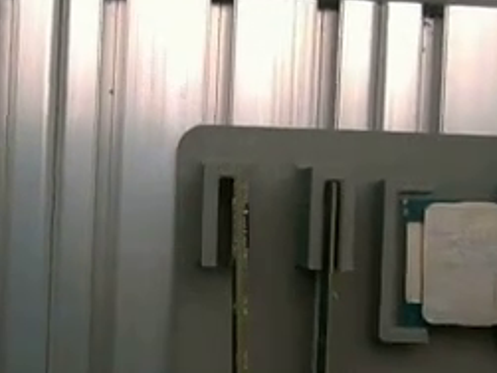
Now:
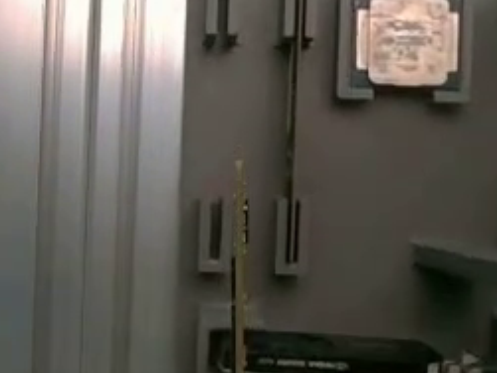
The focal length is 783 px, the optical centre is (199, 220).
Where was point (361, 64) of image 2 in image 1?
[412, 296]
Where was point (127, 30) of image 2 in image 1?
[97, 234]
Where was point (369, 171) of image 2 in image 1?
out of view
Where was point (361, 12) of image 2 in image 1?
[412, 227]
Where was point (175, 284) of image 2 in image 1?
out of view
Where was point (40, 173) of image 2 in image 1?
out of view
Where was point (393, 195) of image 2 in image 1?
out of view
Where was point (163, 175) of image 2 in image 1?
out of view
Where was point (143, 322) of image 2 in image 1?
out of view
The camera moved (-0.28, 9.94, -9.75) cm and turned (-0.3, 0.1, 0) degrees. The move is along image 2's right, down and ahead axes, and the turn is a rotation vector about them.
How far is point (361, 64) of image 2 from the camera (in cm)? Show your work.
Same point in image 1: (412, 296)
Lens distortion: small
Corrected for the turn = (412, 296) rotated by (0.3, -0.1, 0) degrees = (410, 292)
Shift in y = 292 - 64 = 228 px
Pixels from centre = 292 - 220 = 72 px
Depth = (focal length * move down - pixels from centre * move ahead) / shift = (783 * 9.94 - 72 * (-9.75)) / 228 = (7783.02 - (-702)) / 228 = 8485.02 / 228 = 37.2 cm
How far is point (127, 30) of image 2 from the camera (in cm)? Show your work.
Same point in image 1: (97, 234)
Lens distortion: small
Corrected for the turn = (97, 234) rotated by (0.3, -0.1, 0) degrees = (96, 230)
Shift in y = 230 - 30 = 200 px
Pixels from centre = 230 - 220 = 10 px
Depth = (focal length * move down - pixels from centre * move ahead) / shift = (783 * 9.94 - 10 * (-9.75)) / 200 = (7783.02 - (-97.5)) / 200 = 7880.52 / 200 = 39.4 cm
